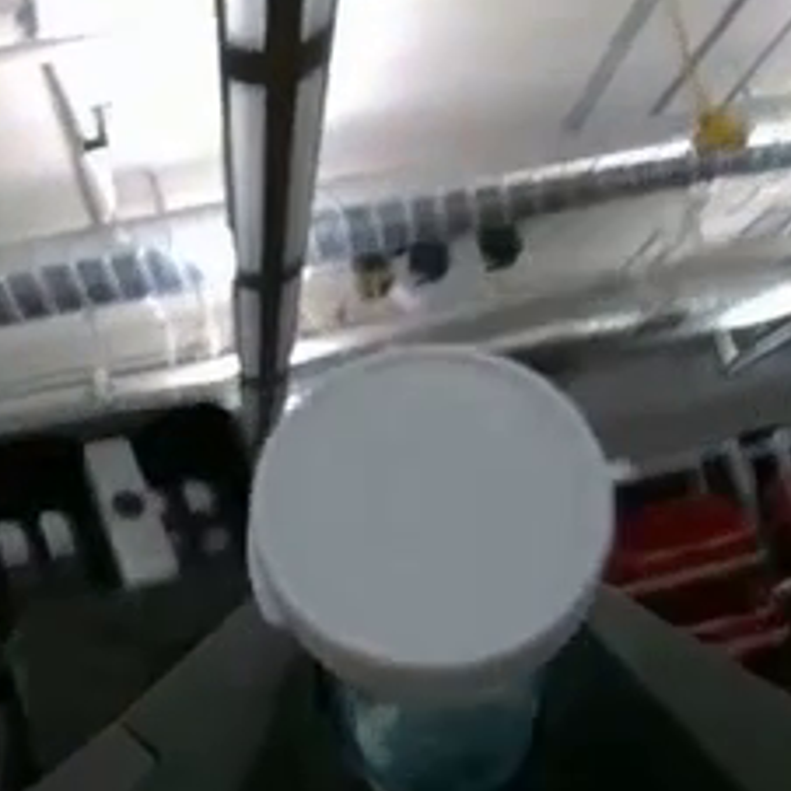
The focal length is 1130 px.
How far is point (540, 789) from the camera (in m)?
0.11
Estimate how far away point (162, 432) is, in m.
0.23
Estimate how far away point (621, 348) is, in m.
5.13
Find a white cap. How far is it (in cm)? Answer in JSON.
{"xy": [428, 530], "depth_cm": 8.0}
